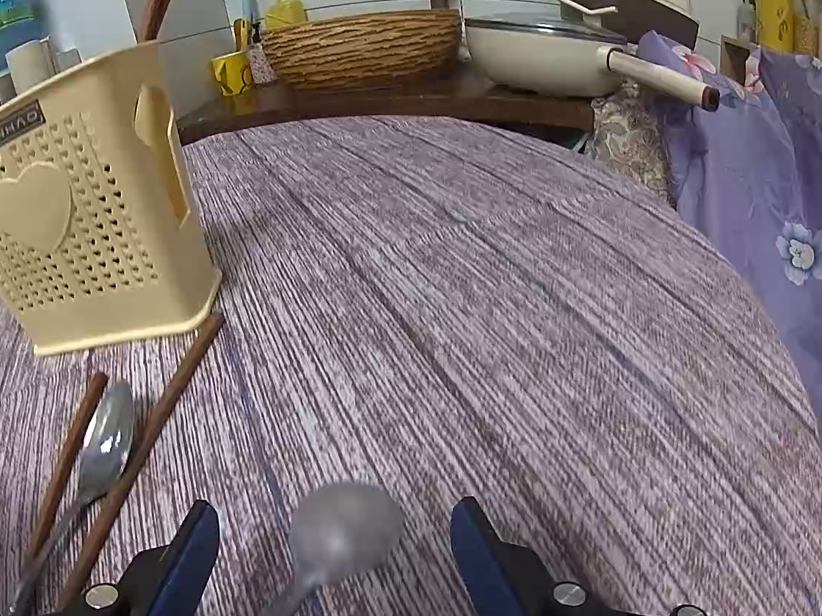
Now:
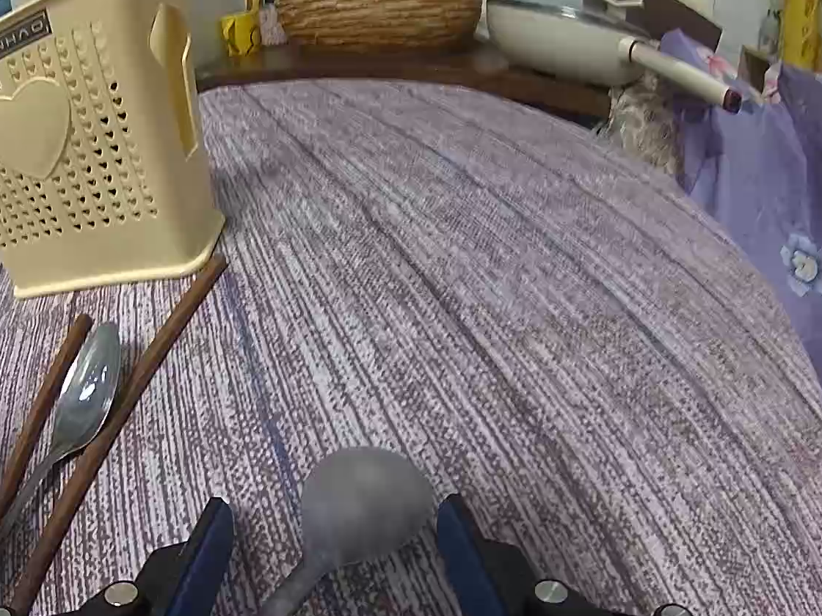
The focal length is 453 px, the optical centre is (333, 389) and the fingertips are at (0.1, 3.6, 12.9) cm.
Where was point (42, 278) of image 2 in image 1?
[59, 338]
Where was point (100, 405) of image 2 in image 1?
[119, 455]
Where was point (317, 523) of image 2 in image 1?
[305, 547]
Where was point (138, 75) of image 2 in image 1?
[127, 156]
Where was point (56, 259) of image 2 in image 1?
[70, 321]
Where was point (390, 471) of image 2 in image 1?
[368, 502]
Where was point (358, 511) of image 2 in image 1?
[339, 536]
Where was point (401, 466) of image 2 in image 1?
[378, 497]
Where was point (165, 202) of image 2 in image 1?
[164, 269]
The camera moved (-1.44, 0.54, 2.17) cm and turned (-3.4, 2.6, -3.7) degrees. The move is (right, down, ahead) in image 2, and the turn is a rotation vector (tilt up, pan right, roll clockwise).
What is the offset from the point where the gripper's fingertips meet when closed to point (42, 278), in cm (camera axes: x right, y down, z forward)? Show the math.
In image 1: (59, 338)
Lens distortion: too large to triangulate
Estimated depth ≈ 21.1 cm
Right of the camera ≈ -16.4 cm
Down from the camera ≈ -6.3 cm
From the fingertips = (right, down, depth) − fingertips = (-16.4, -6.3, 21.1) − (0.1, 3.6, 12.9) = (-16.5, -9.9, 8.2) cm
Would the fingertips close on that exact spot? no
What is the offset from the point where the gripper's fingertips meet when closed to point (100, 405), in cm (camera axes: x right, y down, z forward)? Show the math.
In image 1: (119, 455)
Lens distortion: too large to triangulate
Estimated depth ≈ 14.5 cm
Right of the camera ≈ -8.2 cm
Down from the camera ≈ 0.6 cm
From the fingertips = (right, down, depth) − fingertips = (-8.2, 0.6, 14.5) − (0.1, 3.6, 12.9) = (-8.3, -3.0, 1.6) cm
Would the fingertips close on that exact spot? no
